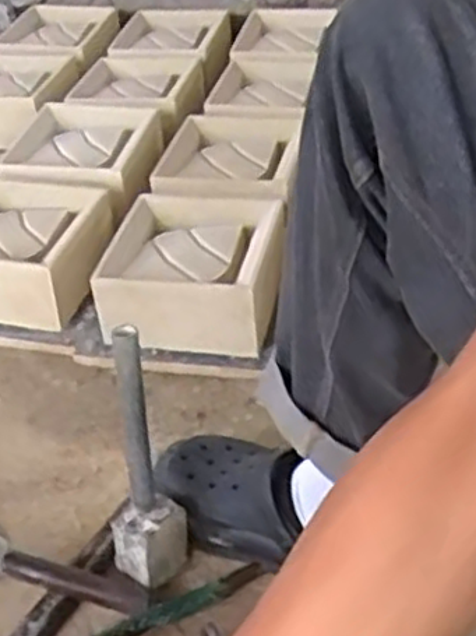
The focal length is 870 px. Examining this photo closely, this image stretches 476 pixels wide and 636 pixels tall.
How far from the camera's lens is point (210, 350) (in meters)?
1.070

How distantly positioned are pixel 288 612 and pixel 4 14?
6.391ft

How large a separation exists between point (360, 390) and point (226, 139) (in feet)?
2.601

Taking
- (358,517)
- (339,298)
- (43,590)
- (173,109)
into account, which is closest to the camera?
(358,517)

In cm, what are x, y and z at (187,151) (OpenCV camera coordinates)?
(-7.8, -25.7, 132.6)

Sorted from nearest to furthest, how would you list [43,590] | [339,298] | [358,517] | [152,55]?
1. [358,517]
2. [339,298]
3. [43,590]
4. [152,55]

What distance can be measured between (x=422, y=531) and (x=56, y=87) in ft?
4.570

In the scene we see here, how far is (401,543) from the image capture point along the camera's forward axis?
378 millimetres

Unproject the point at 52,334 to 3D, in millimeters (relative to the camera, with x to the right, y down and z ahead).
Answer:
(-240, 21, 1111)

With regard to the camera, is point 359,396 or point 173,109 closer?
point 359,396

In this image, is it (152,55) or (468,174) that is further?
(152,55)

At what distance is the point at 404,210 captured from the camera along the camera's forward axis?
525 millimetres

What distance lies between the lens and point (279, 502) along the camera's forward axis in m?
0.771

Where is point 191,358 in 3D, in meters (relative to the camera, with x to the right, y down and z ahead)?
(-0.057, 0.049, 1.070)

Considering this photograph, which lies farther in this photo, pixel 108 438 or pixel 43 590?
pixel 108 438

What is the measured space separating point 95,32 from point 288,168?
780 mm

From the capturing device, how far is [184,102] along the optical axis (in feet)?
5.100

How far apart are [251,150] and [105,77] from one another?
0.437 m

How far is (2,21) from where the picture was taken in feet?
6.691

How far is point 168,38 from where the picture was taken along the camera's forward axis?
5.780ft

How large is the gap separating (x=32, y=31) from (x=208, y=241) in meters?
0.967

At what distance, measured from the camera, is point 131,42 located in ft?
5.742

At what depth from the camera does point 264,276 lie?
3.409ft
